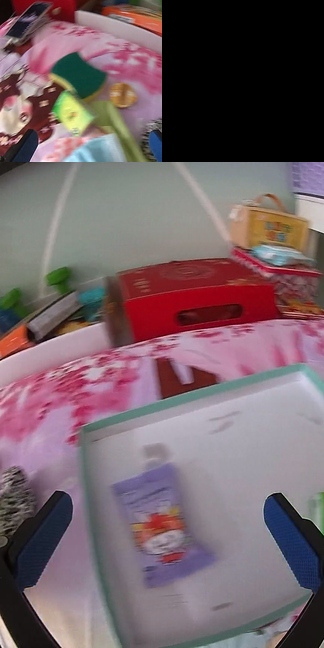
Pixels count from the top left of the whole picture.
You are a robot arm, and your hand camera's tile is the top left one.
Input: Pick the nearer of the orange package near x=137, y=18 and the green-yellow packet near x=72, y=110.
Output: the green-yellow packet
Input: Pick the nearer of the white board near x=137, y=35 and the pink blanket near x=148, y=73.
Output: the pink blanket
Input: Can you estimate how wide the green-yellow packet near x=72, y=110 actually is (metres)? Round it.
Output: 0.07 metres
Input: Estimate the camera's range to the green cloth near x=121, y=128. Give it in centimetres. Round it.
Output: 19 centimetres
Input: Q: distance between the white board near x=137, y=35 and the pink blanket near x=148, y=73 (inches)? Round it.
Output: 5 inches
